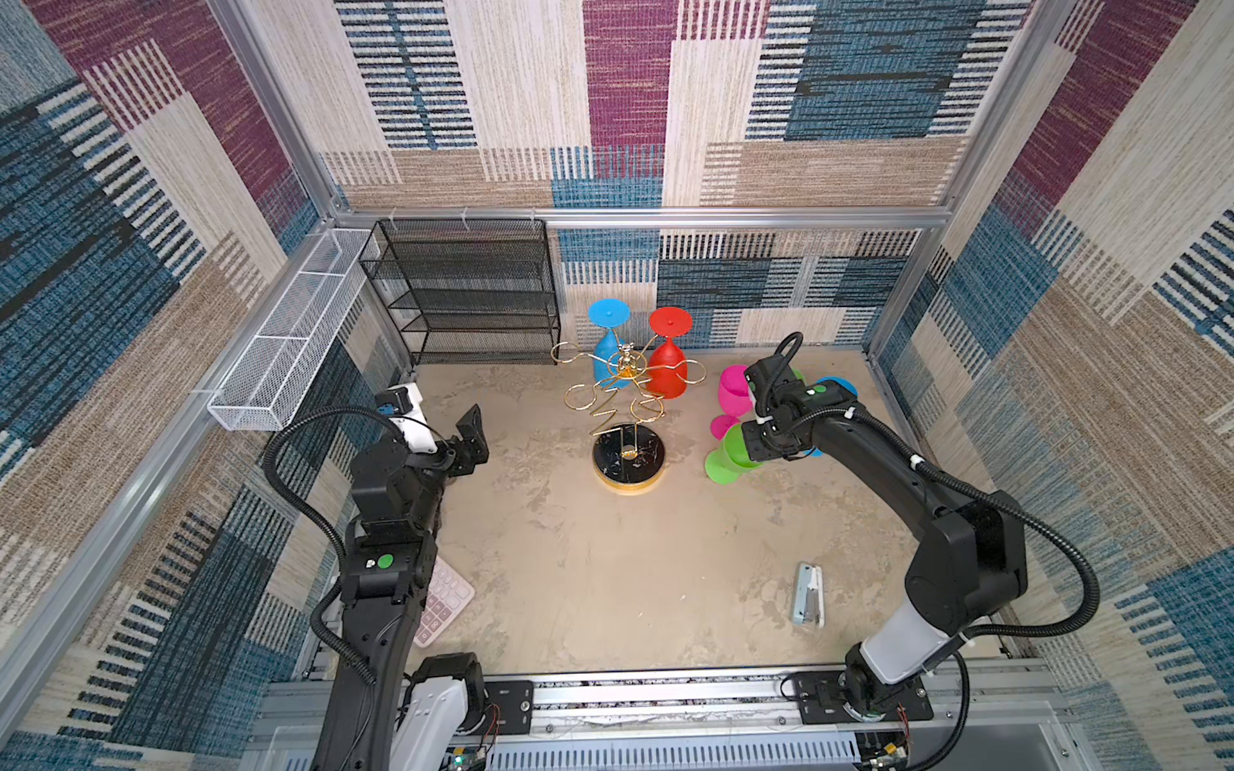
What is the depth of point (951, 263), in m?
0.974
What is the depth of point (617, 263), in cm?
107.7
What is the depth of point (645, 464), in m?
1.000
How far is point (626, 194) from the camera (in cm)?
94.4
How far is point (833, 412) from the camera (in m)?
0.593
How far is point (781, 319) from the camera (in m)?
1.209
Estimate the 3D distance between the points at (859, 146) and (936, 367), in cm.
48.1
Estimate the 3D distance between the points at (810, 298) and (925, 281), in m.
0.236
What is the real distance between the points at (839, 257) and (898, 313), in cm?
22.8
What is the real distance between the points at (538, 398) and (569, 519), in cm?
32.6
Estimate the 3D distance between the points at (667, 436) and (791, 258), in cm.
47.9
